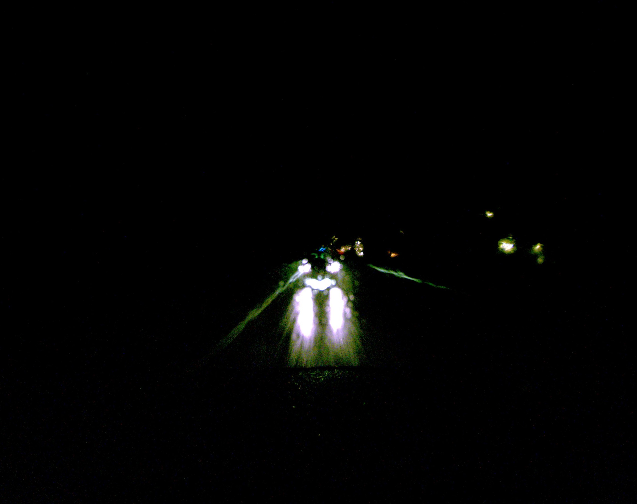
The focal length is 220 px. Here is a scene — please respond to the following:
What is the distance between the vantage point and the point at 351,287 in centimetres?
1023

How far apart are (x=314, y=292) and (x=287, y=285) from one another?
1.43 metres

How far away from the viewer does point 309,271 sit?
436 inches

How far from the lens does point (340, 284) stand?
37.2 feet

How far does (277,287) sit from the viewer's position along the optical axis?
9952 millimetres

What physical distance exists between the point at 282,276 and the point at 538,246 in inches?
3598

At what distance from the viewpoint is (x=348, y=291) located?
9174mm

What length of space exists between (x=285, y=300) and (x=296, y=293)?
1.44m

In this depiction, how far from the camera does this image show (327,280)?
420 inches

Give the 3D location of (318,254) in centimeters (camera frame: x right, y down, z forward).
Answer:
(-6, 0, 1237)

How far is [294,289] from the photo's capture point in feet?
33.8

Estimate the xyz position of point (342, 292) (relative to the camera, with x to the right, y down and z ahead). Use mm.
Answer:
(932, 1538, 9108)

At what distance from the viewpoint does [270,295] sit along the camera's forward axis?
26.7 feet

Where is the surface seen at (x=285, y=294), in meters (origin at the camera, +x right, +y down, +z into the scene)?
(-1.39, 1.62, 9.12)

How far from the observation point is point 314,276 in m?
10.7
